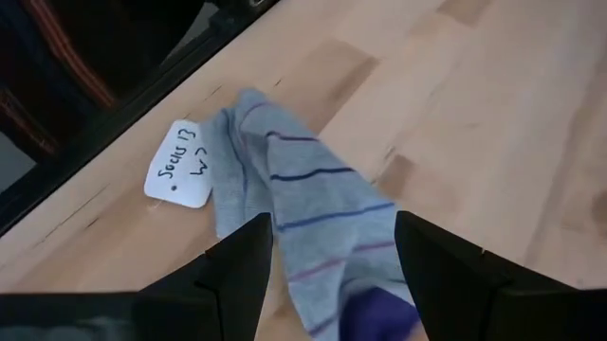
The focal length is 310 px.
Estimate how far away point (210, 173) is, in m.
0.181
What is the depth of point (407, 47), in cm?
23.1
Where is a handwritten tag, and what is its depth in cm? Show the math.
Position in the image: (179, 175)
Opposite edges: (173, 203), (195, 122)
Span in pixels = √((195 - 173)² + (203 - 122)²) = 84 px
Physical span ≈ 5.3 cm
Depth = focal length · physical span / span in pixels = 310 · 5.3 / 84 = 19.6 cm
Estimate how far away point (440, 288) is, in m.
0.077
